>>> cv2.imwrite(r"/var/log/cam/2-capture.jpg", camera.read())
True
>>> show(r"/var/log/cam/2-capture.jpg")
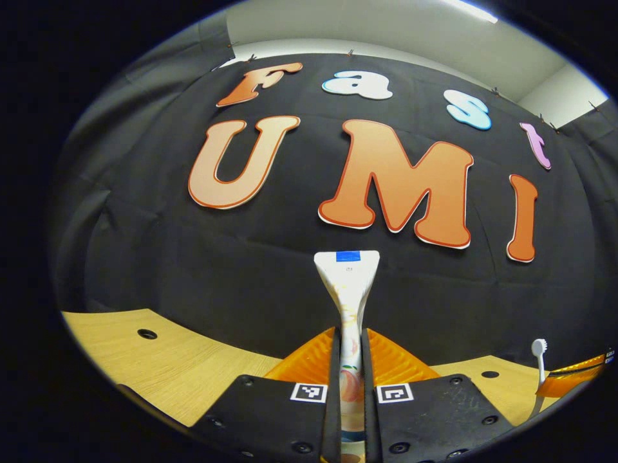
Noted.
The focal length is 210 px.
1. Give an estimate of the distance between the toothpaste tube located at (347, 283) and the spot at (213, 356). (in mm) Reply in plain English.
Looks like 491 millimeters.
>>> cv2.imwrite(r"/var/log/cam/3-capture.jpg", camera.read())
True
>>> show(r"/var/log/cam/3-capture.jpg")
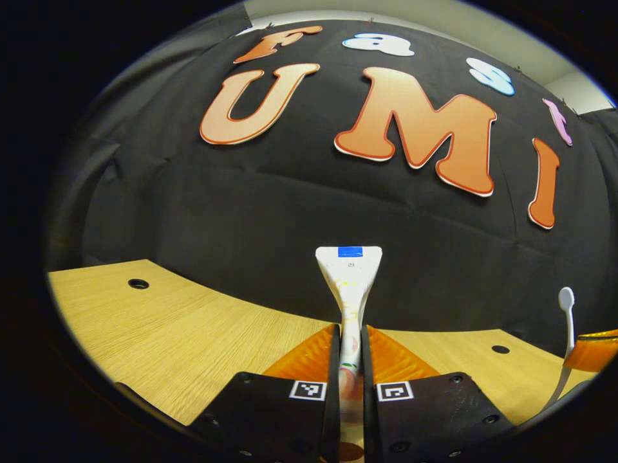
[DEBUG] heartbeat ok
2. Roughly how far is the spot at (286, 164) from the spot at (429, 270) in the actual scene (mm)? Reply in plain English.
Just about 424 millimeters.
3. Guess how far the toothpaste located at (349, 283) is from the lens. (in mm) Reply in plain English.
That's 141 millimeters.
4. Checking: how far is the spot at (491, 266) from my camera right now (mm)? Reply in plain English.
377 millimeters, roughly.
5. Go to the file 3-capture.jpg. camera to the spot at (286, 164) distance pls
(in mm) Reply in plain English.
Maybe 430 millimeters.
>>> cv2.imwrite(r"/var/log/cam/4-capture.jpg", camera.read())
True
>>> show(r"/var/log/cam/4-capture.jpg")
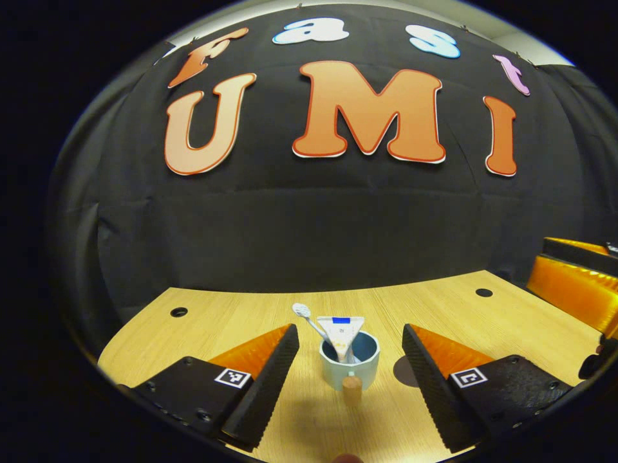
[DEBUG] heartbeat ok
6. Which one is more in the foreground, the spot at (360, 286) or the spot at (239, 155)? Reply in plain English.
The spot at (239, 155) is nearer the lens.
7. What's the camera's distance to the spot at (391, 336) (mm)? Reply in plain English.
Close to 355 millimeters.
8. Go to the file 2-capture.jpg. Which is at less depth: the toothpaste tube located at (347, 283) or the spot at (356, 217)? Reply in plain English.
Should be the toothpaste tube located at (347, 283).
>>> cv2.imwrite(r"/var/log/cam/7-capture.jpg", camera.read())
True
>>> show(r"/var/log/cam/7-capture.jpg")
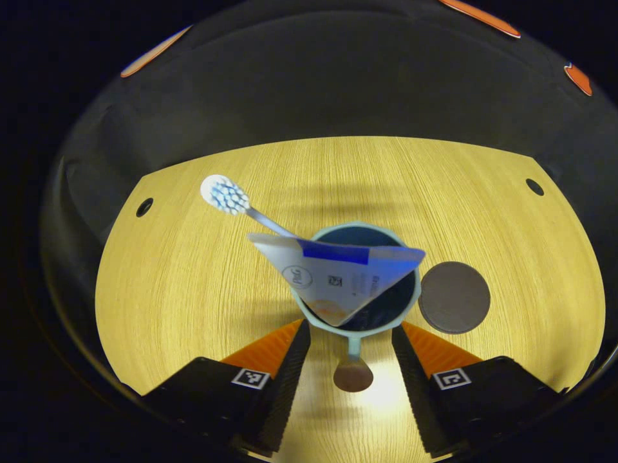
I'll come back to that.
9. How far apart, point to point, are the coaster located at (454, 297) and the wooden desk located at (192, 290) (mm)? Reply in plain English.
About 348 millimeters apart.
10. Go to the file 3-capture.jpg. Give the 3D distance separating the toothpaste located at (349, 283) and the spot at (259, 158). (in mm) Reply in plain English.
I get 404 millimeters.
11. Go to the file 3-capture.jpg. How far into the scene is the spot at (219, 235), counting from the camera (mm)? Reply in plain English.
Maybe 470 millimeters.
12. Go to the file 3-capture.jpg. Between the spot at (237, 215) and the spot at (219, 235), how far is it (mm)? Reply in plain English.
Just about 75 millimeters.
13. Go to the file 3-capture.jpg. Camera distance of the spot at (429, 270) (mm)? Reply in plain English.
407 millimeters or so.
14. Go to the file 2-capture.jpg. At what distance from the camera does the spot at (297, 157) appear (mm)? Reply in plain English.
501 millimeters, roughly.
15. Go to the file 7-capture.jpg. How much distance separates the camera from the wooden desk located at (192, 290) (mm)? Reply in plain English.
It's roughly 254 millimeters from the lens.
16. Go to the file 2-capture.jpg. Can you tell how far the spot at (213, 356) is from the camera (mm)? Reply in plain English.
Approximately 389 millimeters.
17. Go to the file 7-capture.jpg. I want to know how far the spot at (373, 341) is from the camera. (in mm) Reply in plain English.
Roughly 178 millimeters from the viewpoint.
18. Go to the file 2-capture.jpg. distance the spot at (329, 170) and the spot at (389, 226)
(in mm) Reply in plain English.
It's about 213 millimeters.
